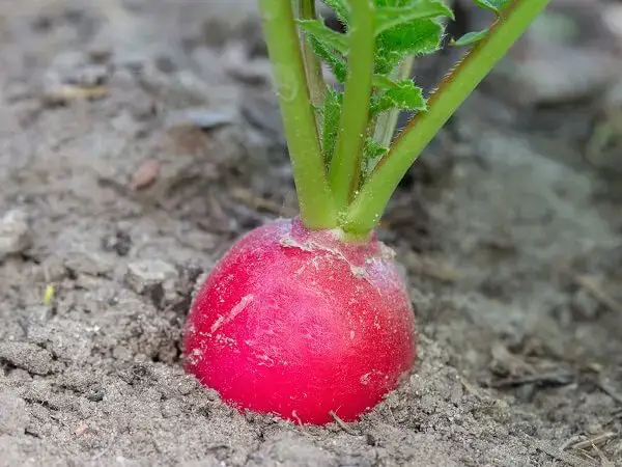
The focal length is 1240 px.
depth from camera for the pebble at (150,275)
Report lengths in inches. It's roughly 7 in from the lens.
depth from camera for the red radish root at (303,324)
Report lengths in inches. It's roughly 6 in from the lens.
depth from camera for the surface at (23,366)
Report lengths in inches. It's roughly 7 in from the lens.
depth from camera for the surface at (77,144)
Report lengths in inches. It's roughly 9 in from the lens.
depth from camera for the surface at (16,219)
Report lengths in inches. It's roughly 8 in from the lens.
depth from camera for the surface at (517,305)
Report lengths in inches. It's roughly 9 in from the lens.
